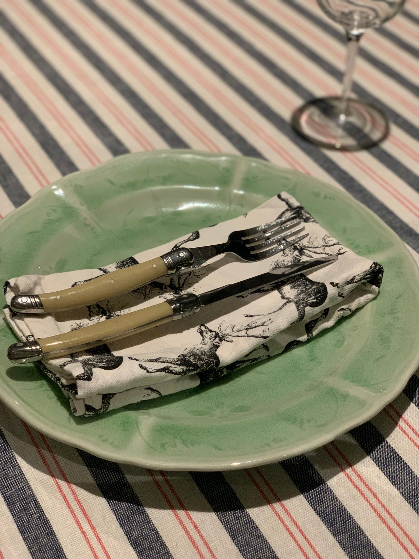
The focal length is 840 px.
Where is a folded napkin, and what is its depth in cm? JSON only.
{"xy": [208, 326], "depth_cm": 56.2}
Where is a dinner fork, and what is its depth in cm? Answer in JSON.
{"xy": [166, 265], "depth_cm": 57.4}
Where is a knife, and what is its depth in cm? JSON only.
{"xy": [150, 316], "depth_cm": 53.8}
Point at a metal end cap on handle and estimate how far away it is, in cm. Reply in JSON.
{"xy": [24, 352], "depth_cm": 51.3}
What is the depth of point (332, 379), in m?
0.548
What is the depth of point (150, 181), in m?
0.679
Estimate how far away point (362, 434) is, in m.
0.564
